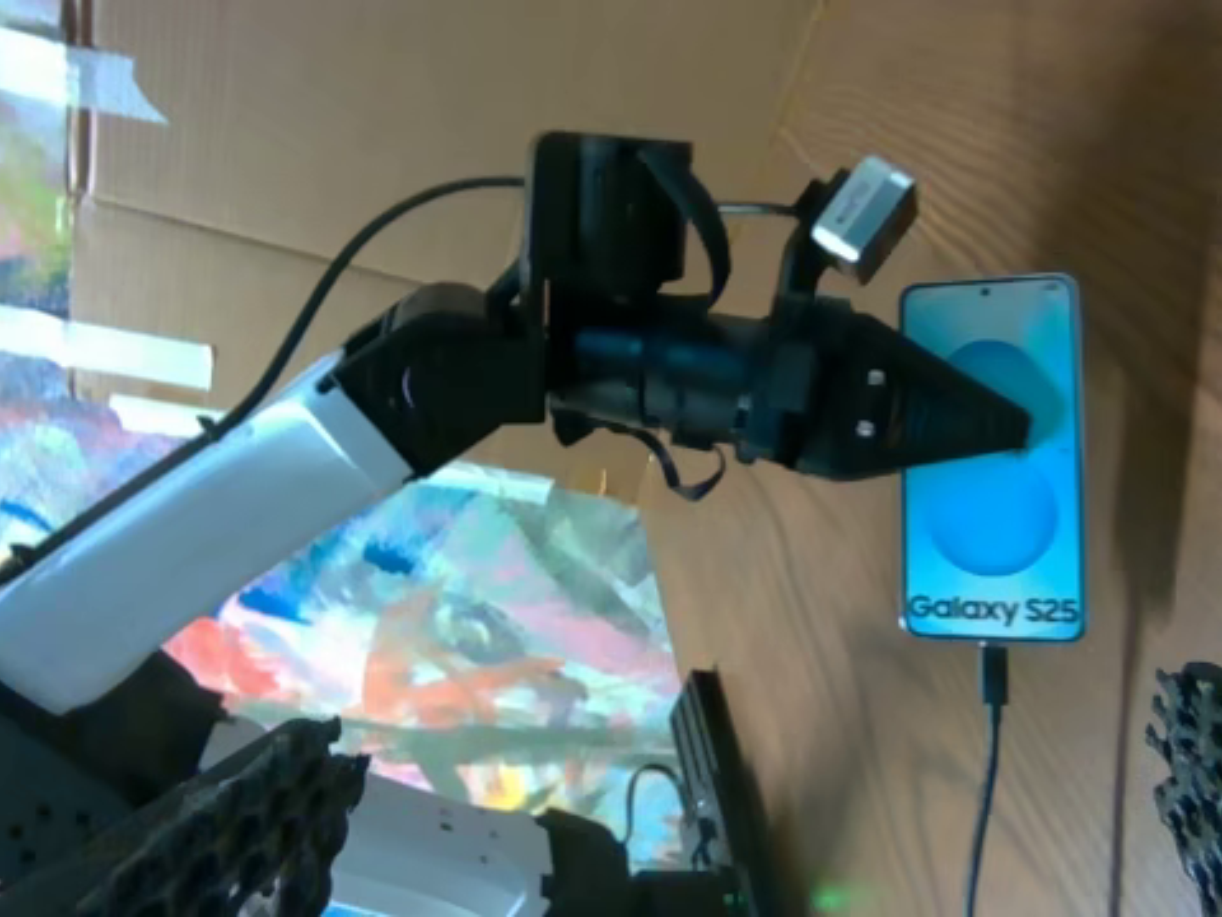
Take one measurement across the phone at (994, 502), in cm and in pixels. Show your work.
Real size ~ 13.7 cm
Edge pixels: (994, 281), (994, 640)
Size in pixels = 640 - 281 = 359 px
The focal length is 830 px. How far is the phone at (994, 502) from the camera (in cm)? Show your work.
Depth = focal length * real size / size in pixels = 830 * 13.7 / 359 = 31.7 cm
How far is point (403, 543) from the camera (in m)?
1.024
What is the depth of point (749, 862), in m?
0.538
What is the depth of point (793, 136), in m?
0.767
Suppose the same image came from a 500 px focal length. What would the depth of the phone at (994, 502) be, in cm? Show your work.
Depth = focal length * real size / size in pixels = 500 * 13.7 / 359 = 19.1 cm
